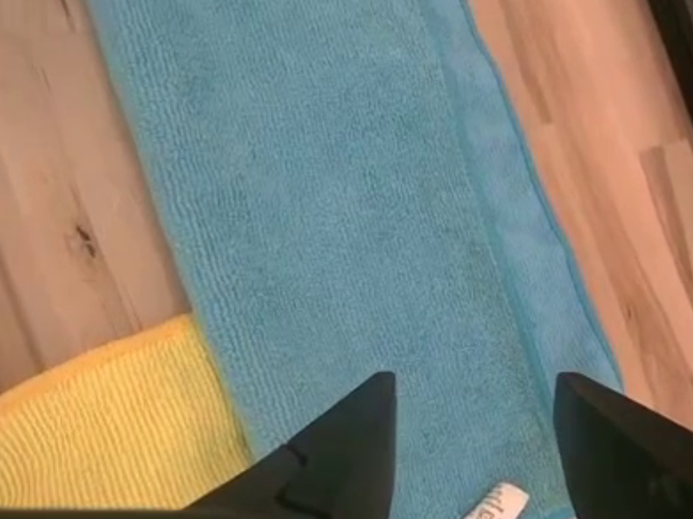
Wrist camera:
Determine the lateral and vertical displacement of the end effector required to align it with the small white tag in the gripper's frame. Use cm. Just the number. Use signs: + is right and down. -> (1.7, 10.4)
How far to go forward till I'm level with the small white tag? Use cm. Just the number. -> 8.5
